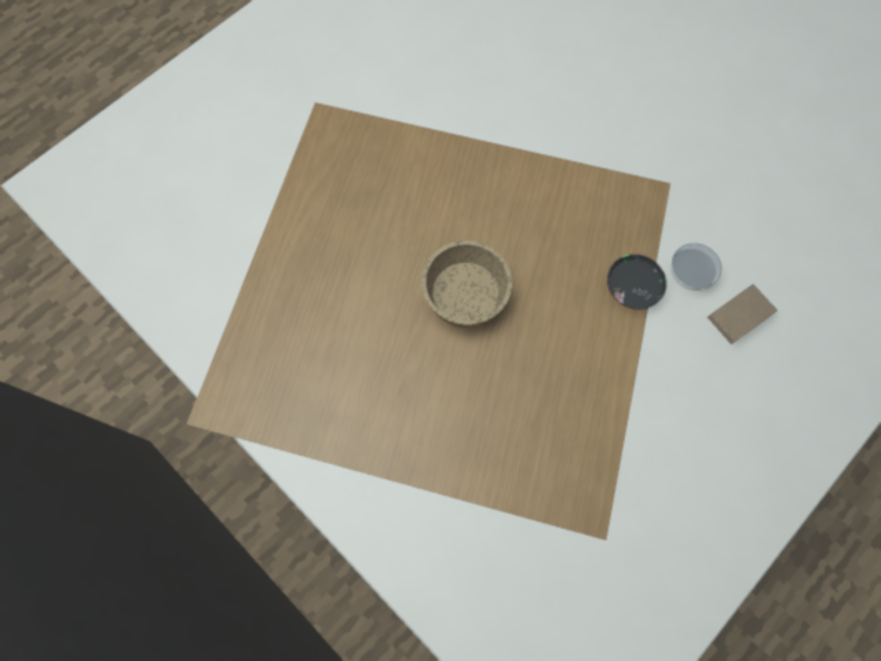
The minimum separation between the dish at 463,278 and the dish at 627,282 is 11.0 cm.
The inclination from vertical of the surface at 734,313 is 90°.
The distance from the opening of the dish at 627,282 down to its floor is 0.8 cm.
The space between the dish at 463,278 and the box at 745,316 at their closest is 21.8 cm.
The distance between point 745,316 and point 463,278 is 30.7 cm.
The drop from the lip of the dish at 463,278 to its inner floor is 3.2 cm.
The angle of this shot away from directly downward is 19°.
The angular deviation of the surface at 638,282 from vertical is 90°.
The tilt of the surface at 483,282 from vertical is 90°.
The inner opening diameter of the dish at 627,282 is 6.2 cm.
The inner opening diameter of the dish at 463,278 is 8.7 cm.
